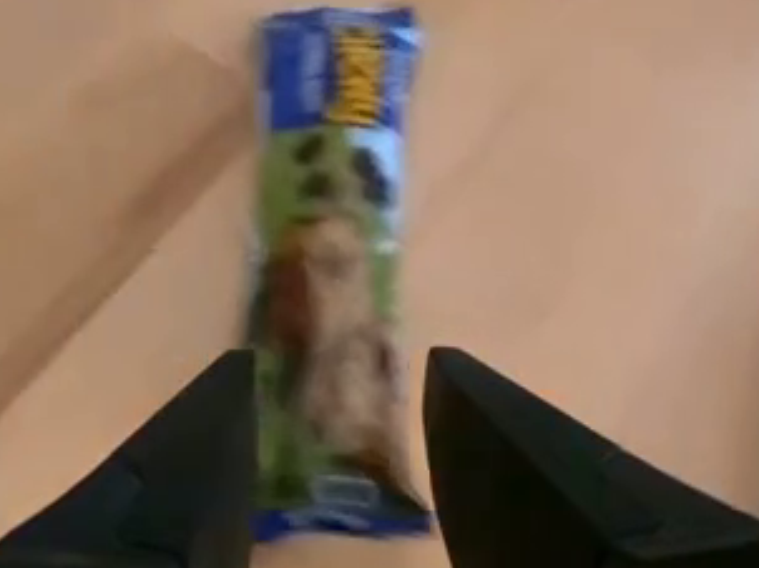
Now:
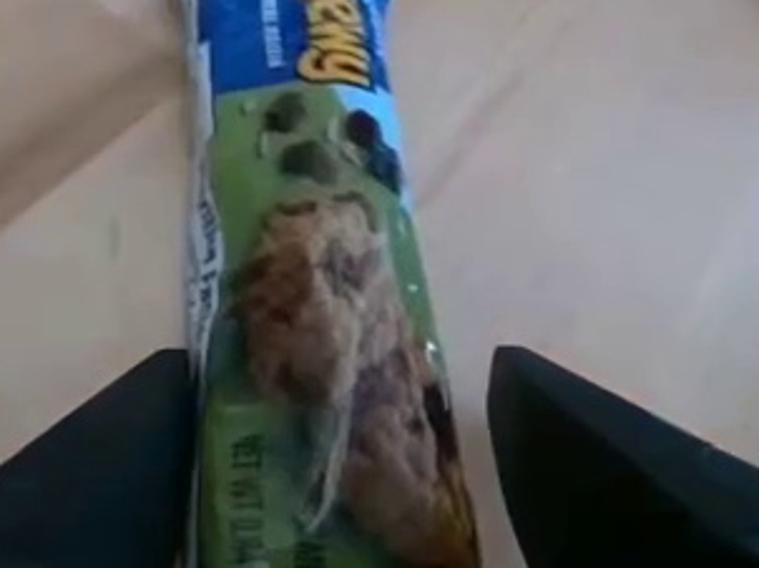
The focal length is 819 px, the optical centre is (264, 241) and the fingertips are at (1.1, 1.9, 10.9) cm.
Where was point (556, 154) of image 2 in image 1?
[570, 129]
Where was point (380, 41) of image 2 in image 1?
[396, 87]
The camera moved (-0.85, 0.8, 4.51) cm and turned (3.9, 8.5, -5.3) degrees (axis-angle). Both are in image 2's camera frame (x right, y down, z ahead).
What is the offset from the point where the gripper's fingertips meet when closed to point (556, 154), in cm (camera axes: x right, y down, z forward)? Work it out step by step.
Same point in image 1: (570, 129)
Lens distortion: small
Corrected for the turn = (570, 129) rotated by (-3.9, -8.5, 5.3) degrees = (443, 211)
Parallax in x = 443 - 556 = -113 px
Pixels from centre = 443 - 264 = 179 px
Depth = (focal length · move right - pixels from centre · move ahead) / parallax = (819 · (-0.85) - 179 · 4.51) / (-113) = (-696.15 - 807.29) / (-113) = -1503.44 / (-113) = 13.3 cm
Right of the camera = (x - centre x) · depth / focal length = (556 - 264) · 13.3 / 819 = 4.7 cm
Down from the camera = (y - centre y) · depth / focal length = (154 - 241) · 13.3 / 819 = -1.4 cm
From the fingertips = (right, down, depth) - fingertips = (4.7, -1.4, 13.3) - (1.1, 1.9, 10.9) = (3.6, -3.3, 2.4) cm
Is that point where the fingertips would close? no
